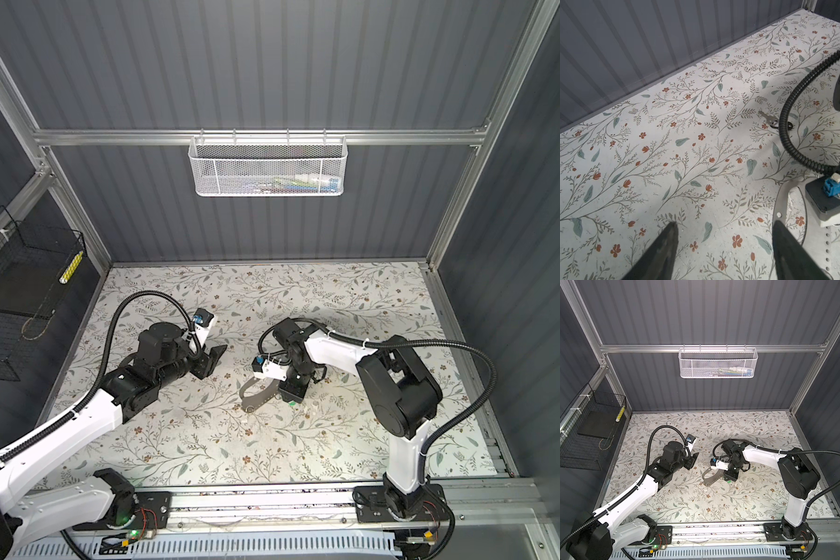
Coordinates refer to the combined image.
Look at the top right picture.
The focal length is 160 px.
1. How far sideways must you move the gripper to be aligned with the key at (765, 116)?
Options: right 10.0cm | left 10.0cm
right 10.0cm
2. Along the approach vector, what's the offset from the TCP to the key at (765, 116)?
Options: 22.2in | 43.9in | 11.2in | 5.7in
11.2in
